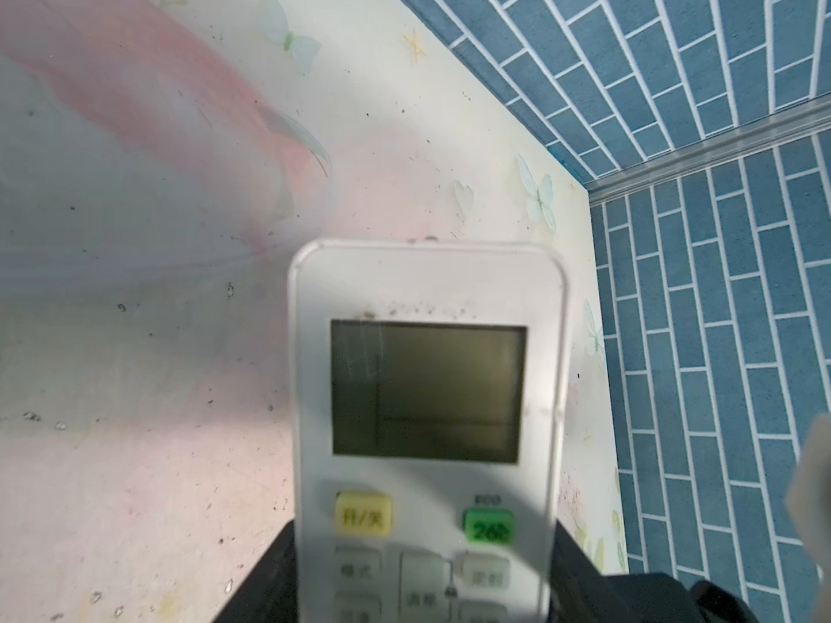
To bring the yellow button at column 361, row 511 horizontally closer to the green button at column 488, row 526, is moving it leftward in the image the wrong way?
yes
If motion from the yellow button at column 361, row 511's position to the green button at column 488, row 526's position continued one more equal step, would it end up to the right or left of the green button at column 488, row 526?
right
